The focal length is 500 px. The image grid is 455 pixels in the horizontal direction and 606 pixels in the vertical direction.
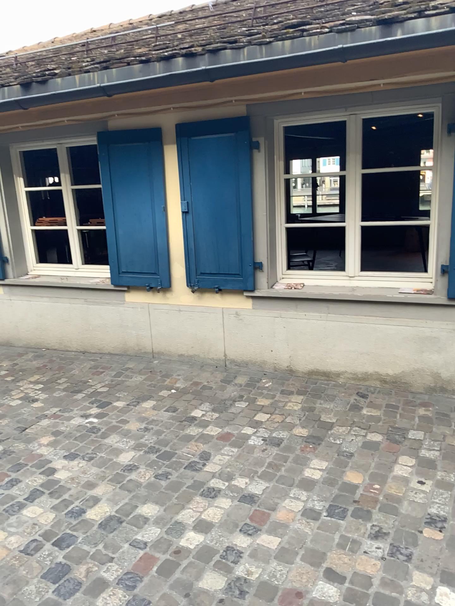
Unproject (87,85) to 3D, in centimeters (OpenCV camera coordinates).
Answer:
(-98, -149, 356)

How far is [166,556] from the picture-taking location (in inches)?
82.2

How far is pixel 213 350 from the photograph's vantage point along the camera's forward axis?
410cm

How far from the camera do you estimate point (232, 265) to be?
382 cm

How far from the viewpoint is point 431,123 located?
3328mm

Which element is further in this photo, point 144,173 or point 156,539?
point 144,173

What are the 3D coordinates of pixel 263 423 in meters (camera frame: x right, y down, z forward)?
(0.23, 0.80, 3.14)

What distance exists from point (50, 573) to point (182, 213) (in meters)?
2.58

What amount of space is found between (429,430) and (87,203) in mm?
3337

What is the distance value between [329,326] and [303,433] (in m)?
0.93

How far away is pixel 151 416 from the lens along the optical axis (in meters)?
3.31

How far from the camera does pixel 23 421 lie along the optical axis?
3.35m

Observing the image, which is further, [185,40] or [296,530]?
[185,40]

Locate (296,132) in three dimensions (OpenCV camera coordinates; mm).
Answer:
(502, -1179, 3621)

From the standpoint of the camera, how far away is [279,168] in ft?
12.1

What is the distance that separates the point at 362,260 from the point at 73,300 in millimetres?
2565

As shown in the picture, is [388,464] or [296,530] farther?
[388,464]

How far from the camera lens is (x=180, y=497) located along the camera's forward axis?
8.07 ft

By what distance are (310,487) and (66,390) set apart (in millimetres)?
2102

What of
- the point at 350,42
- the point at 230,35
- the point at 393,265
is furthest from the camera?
the point at 393,265

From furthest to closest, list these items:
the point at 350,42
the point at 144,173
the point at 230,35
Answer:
the point at 144,173
the point at 230,35
the point at 350,42

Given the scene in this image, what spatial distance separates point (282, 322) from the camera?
380 centimetres

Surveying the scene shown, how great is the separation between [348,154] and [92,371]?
2.62 metres
